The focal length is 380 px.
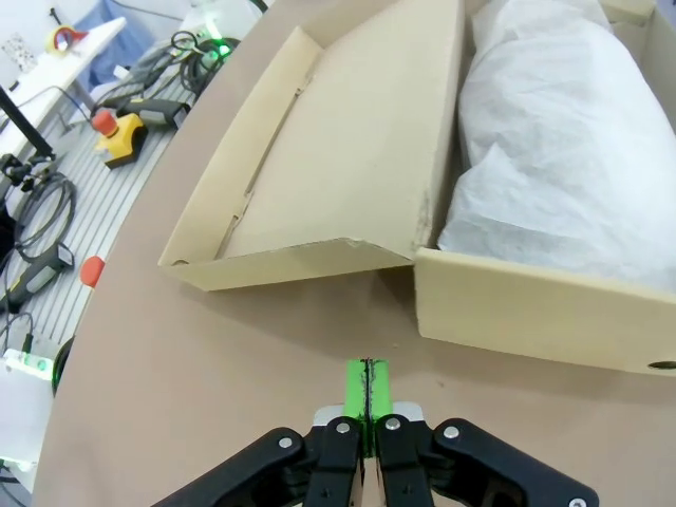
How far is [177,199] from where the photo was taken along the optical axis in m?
0.369

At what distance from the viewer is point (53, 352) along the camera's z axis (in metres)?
0.449

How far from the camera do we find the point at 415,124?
192 millimetres

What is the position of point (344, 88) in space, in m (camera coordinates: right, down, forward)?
(0.007, -0.148, 0.302)

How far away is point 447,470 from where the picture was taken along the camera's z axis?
0.092 meters

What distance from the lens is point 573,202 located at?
169 mm

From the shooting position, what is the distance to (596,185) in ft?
0.541

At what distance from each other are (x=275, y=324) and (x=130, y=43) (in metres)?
2.133

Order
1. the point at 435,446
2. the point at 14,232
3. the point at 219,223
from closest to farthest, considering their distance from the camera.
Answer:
the point at 435,446 < the point at 219,223 < the point at 14,232

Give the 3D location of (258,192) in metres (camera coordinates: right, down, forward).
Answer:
(-0.071, -0.063, 0.336)

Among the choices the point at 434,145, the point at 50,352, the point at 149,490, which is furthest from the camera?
the point at 50,352

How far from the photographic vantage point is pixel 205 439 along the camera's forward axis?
0.250m

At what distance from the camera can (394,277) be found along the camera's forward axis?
0.904ft

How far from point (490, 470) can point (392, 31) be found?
33.3 cm

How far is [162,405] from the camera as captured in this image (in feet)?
0.886

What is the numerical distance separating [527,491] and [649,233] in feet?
0.505

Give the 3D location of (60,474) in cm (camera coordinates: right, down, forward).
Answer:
(-26.5, 20.4, 25.6)

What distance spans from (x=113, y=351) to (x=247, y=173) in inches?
8.22

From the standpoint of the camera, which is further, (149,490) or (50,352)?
(50,352)

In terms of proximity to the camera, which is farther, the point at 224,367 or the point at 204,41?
the point at 204,41

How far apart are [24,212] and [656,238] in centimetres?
102.3

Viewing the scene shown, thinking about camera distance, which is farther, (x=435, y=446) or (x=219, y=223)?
(x=219, y=223)

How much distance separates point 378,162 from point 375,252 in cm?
7.3
